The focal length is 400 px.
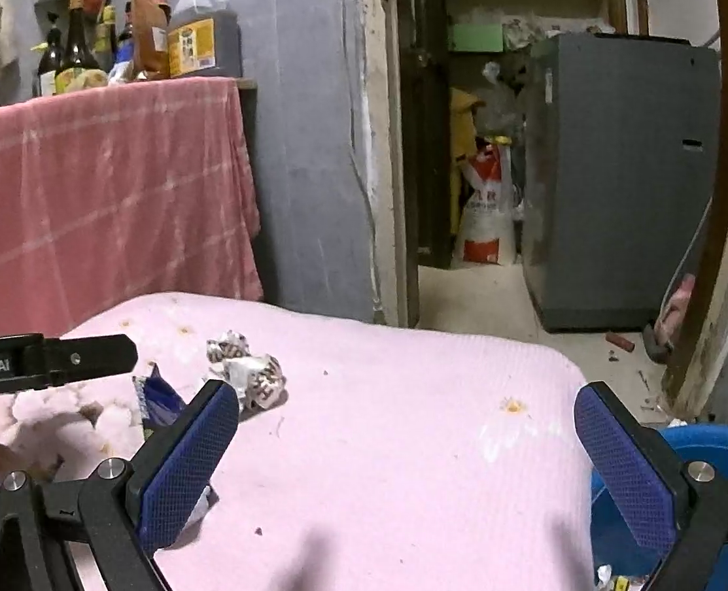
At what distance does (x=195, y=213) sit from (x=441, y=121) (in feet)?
3.537

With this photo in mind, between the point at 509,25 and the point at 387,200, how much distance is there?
137.3 cm

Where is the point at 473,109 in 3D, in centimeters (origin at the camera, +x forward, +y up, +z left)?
(142.7, 73.4, -42.3)

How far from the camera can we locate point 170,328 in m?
0.332

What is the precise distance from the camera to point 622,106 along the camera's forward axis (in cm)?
75.5

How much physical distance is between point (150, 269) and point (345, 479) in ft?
1.387

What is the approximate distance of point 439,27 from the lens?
1224 millimetres

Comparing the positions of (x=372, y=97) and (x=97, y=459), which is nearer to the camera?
(x=97, y=459)

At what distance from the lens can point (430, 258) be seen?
1.605 meters

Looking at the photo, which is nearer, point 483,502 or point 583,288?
point 483,502

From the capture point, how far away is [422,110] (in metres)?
1.344

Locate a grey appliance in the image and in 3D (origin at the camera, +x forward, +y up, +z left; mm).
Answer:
[621, 172], at (830, 305, -647)

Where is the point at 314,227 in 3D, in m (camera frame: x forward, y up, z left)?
(0.754, 0.127, 0.095)

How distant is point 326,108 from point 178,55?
0.987ft

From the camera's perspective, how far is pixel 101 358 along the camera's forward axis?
15.0cm

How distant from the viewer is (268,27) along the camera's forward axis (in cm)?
59.3

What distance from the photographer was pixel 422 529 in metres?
0.159

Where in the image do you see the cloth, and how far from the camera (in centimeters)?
(405, 420), 22.7 centimeters

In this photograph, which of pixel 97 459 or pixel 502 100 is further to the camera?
pixel 502 100
